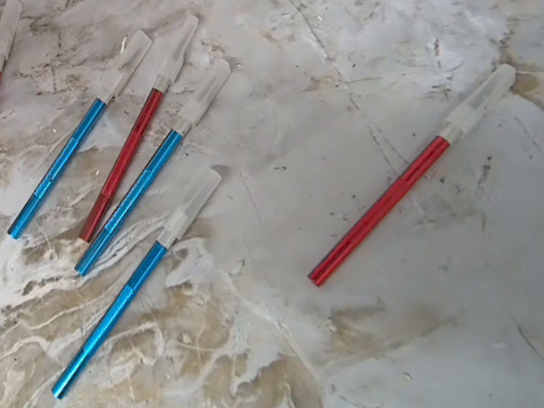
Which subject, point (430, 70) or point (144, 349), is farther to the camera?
point (430, 70)

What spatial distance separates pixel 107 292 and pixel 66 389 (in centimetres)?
5.2

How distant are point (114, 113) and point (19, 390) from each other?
15.9 centimetres

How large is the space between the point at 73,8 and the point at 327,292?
22.7 centimetres

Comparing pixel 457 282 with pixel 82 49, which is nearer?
pixel 457 282

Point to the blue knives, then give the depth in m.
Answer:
[60,166], 0.306 m

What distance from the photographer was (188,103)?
312 millimetres

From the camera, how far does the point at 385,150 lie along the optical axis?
1.043ft

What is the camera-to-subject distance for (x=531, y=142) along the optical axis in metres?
0.320

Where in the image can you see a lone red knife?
[405,184]

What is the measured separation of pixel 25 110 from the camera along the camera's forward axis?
32.1cm

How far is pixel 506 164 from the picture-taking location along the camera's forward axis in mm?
317

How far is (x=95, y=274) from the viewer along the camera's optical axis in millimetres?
299

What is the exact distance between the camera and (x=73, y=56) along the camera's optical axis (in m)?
0.329

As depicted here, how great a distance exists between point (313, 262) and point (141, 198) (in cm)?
9.7

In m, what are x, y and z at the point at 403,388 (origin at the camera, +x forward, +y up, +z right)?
(0.293, -0.078, 0.055)

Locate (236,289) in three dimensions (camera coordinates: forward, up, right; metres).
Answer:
(0.300, -0.041, -0.021)

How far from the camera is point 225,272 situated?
0.302m
